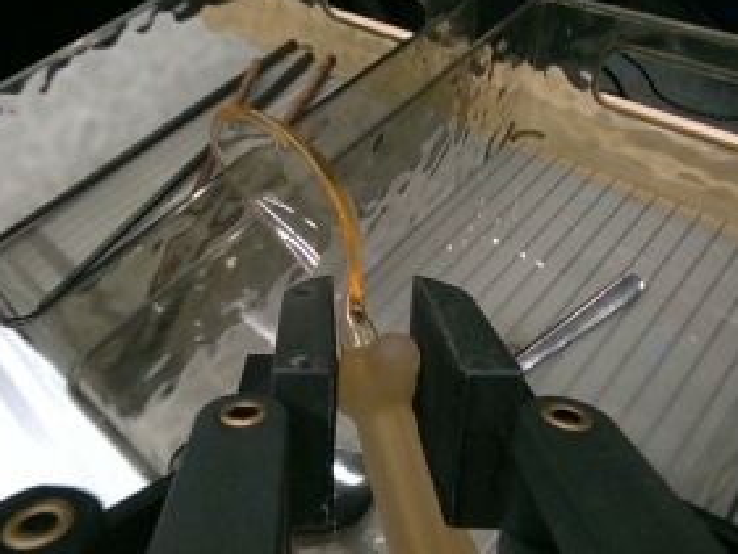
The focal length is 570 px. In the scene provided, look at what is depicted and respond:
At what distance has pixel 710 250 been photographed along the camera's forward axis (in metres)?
0.262

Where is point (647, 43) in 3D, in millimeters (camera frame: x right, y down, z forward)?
(116, -99, 252)

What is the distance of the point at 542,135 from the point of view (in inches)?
12.32

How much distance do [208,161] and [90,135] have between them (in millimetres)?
70

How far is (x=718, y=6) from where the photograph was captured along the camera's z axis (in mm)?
1358

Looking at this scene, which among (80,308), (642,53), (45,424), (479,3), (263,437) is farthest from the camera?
(479,3)

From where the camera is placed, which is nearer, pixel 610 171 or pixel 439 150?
pixel 439 150

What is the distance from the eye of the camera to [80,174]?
325 millimetres

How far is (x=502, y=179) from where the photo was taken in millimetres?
301

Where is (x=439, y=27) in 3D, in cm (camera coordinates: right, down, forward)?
(3.2, -11.5, 26.7)

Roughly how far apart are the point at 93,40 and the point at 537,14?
0.746 ft

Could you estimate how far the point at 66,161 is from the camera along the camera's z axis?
0.315 m

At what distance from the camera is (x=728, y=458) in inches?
8.11

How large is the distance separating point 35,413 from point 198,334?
105mm

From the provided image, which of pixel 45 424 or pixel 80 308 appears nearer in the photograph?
pixel 80 308

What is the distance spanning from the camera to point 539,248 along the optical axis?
0.271 metres

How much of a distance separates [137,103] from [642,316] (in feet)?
0.957

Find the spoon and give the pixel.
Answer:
(311, 213)

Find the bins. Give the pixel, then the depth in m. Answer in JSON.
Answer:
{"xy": [665, 190], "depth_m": 0.282}
